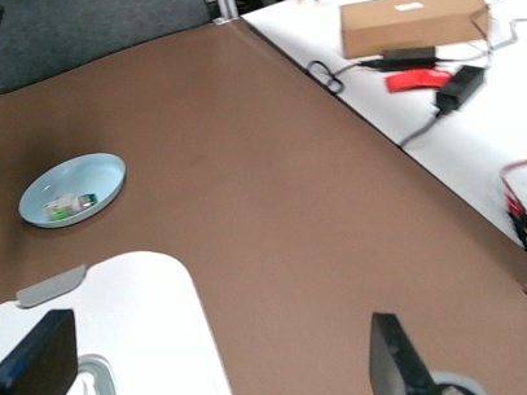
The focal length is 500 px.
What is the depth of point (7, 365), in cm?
11.5
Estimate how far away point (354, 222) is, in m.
0.667
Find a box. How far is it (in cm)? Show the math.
Location: (442, 16)
Edges: (341, 32), (487, 10)
Size in pixels = √((487 − 341)² + (32 − 10)²) = 148 px
Actual size ≈ 29.6 cm
Depth = focal length × actual size / size in pixels = 500 × 29.6 / 148 = 100.0 cm
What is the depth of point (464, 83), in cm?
87.1
